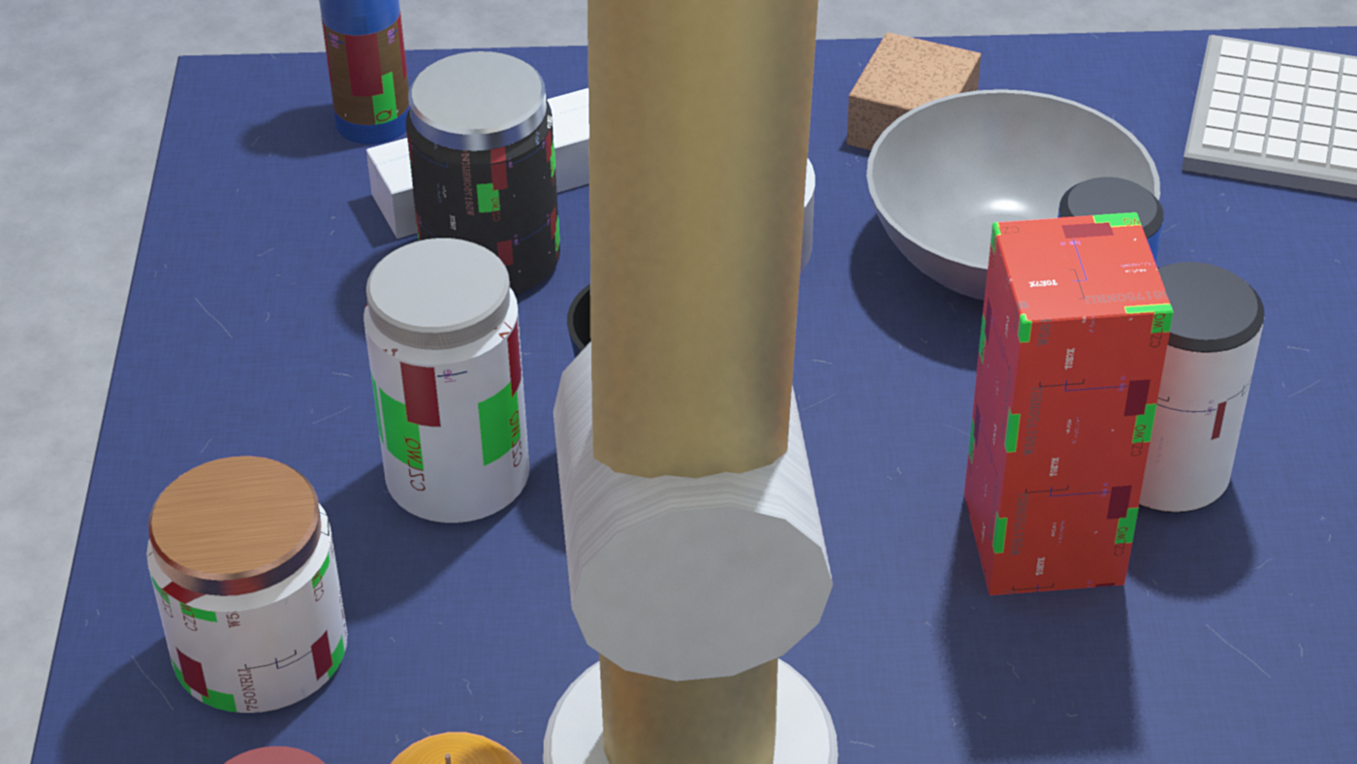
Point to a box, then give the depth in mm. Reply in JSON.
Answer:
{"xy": [1064, 400], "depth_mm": 1108}

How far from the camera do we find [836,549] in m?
1.22

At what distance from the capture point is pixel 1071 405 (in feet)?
3.64

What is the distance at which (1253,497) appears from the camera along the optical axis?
4.090 feet

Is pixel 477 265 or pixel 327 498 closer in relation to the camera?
pixel 477 265

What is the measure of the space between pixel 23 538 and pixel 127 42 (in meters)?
0.89

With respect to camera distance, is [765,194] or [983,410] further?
[983,410]

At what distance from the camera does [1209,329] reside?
1.16 metres

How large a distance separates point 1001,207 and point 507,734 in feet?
1.56

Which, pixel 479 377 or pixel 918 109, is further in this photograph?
pixel 918 109

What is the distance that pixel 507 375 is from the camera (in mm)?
1185

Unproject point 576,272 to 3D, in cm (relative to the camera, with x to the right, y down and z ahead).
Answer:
(-5.9, -6.3, 138.2)

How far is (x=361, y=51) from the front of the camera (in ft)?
4.67

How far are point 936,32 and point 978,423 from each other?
2.00 m

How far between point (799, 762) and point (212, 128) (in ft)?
2.06

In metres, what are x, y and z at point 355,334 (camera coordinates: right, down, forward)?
(-0.183, -0.027, 1.345)

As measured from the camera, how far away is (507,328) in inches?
46.08

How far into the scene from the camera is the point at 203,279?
54.38 inches

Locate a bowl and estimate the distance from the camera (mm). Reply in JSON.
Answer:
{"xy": [989, 174], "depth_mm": 1419}
